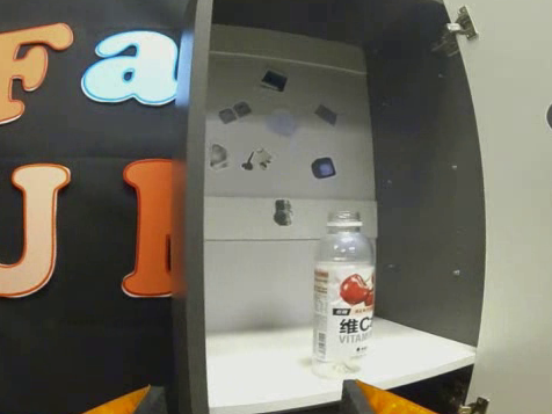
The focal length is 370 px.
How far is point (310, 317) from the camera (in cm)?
60.3
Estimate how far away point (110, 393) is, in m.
0.649
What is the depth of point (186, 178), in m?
0.288
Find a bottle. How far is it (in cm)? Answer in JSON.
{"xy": [342, 255], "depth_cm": 35.8}
